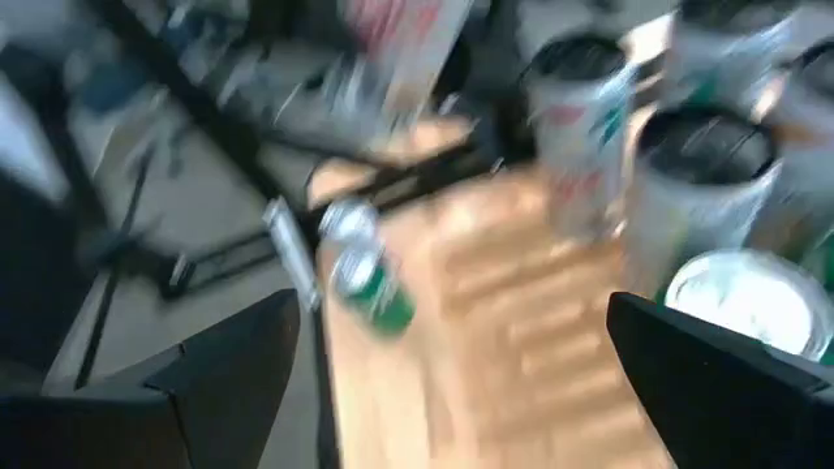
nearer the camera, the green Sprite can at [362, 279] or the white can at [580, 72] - the white can
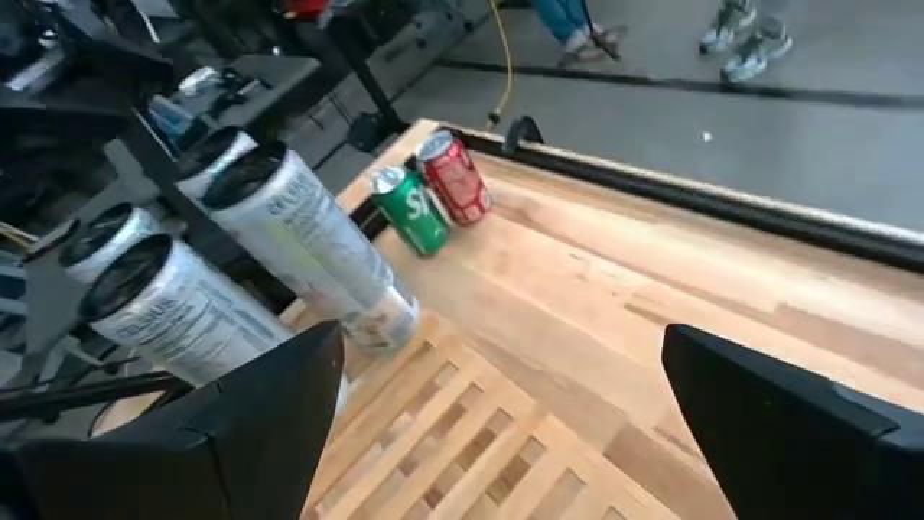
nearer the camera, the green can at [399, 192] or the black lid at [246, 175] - the black lid
